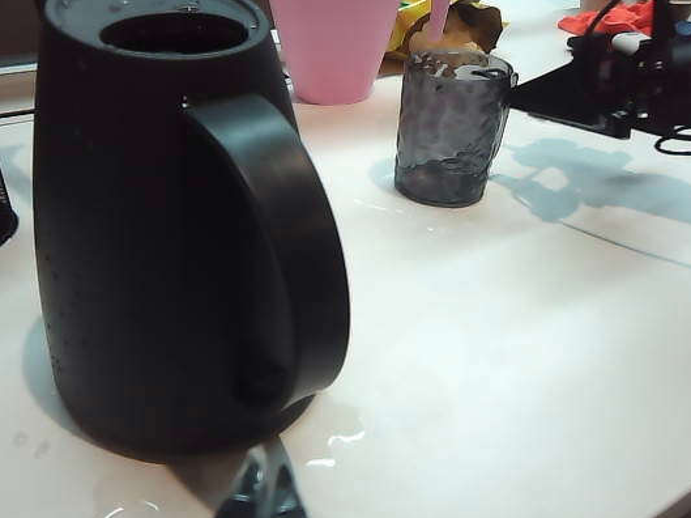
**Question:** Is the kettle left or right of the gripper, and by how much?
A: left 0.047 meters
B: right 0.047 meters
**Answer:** A

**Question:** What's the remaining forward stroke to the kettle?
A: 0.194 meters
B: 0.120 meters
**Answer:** B

